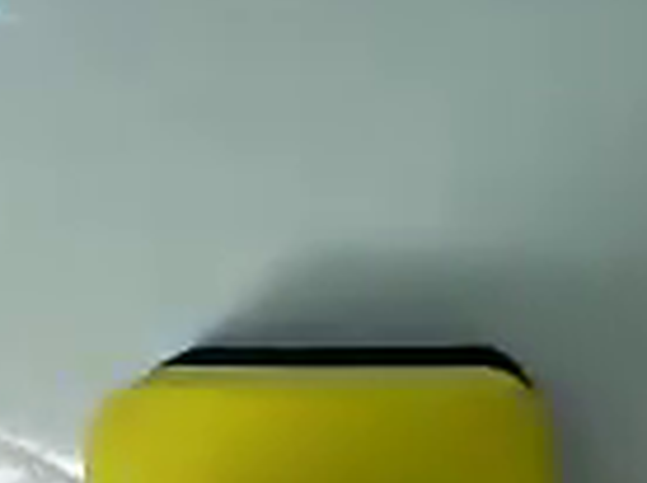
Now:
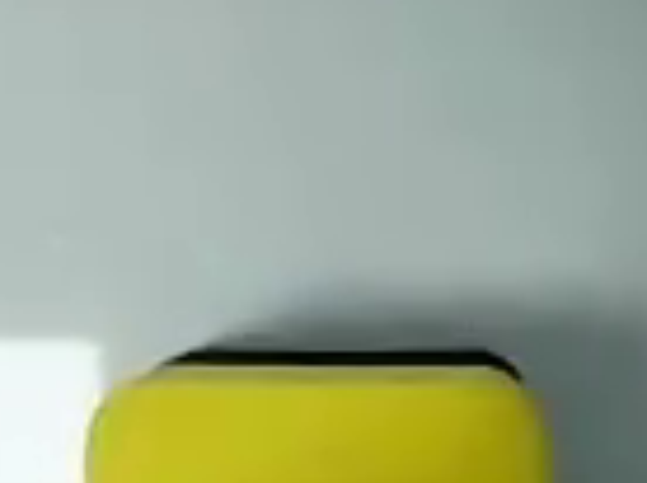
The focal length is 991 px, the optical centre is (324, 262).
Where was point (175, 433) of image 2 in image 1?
moved
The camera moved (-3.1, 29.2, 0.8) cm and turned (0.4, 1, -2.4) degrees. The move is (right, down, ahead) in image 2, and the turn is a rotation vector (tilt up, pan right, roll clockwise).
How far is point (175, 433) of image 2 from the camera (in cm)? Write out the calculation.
In image 1: it moved, so can't triangulate
Depth ≈ 9.6 cm
